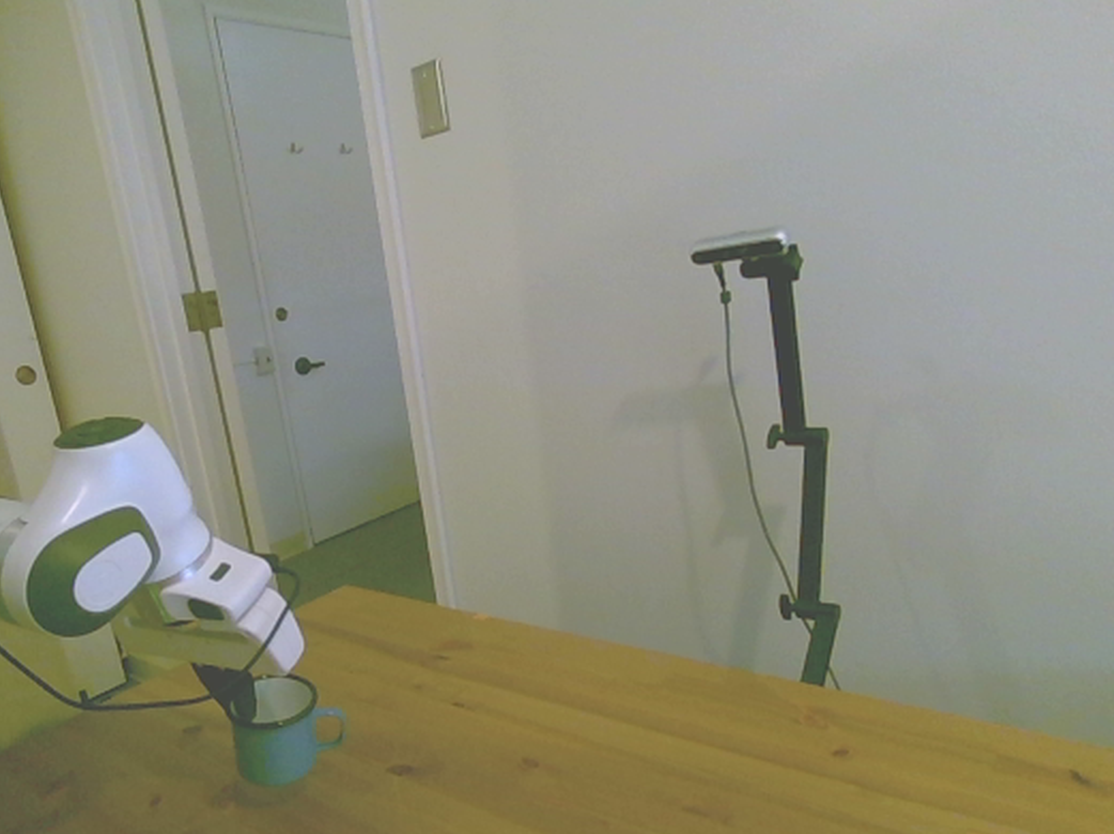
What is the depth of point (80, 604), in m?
0.619
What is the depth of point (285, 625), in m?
0.754
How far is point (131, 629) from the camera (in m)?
0.812
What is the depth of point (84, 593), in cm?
62.0
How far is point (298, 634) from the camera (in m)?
0.770
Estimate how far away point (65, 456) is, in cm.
64.6
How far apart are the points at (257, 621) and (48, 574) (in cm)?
18.0
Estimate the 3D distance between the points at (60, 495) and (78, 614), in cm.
9.0
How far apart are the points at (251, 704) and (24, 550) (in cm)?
31.5
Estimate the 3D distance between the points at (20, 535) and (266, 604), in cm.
20.5
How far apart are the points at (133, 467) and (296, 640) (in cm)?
21.3
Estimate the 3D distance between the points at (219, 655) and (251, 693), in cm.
8.7
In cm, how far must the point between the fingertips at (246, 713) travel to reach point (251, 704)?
1.8
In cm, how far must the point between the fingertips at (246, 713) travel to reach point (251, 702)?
2.0
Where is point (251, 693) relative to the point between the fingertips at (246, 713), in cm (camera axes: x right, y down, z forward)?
0.8, -2.3, -1.6
